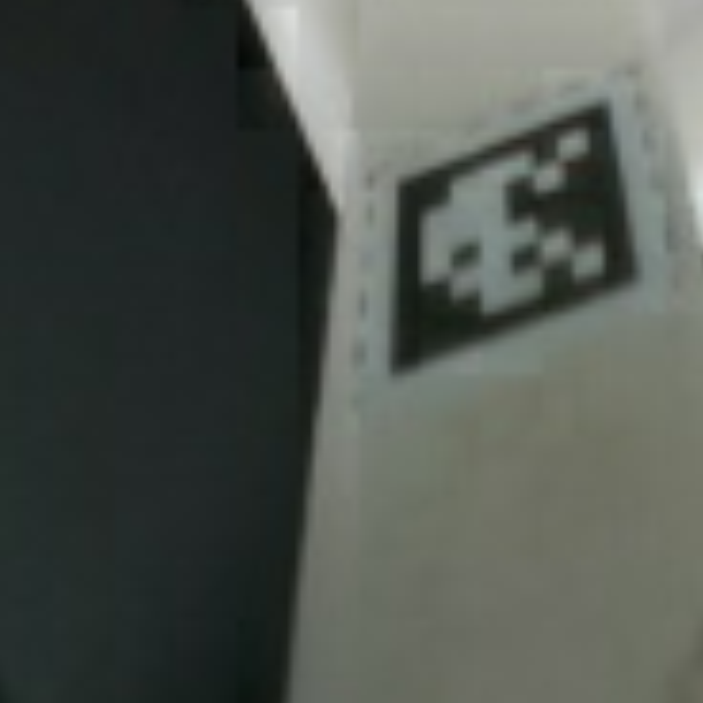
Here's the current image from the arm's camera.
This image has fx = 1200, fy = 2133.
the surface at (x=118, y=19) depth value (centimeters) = 19
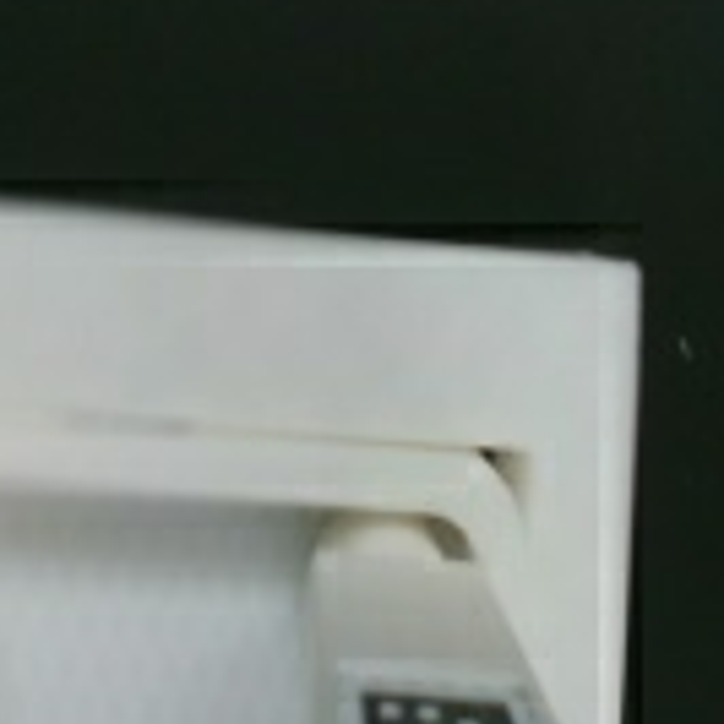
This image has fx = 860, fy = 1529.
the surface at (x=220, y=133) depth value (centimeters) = 18
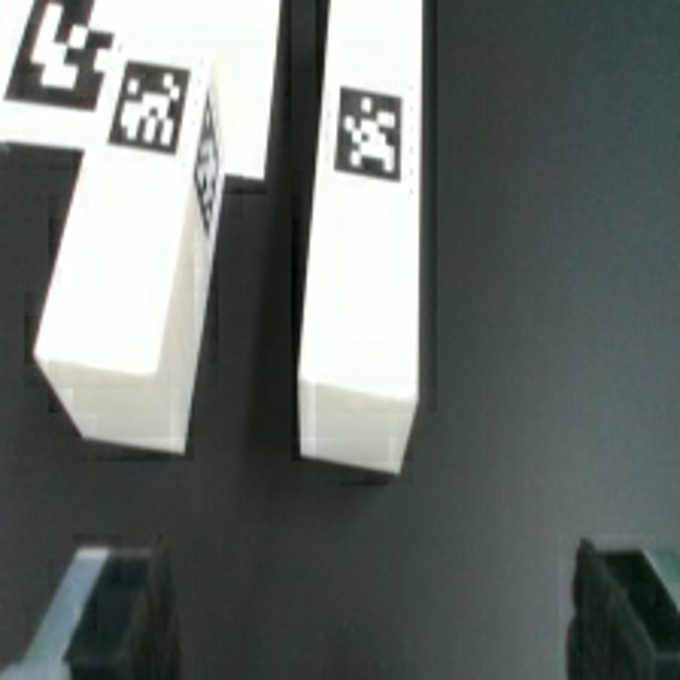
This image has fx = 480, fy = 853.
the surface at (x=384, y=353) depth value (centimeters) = 12
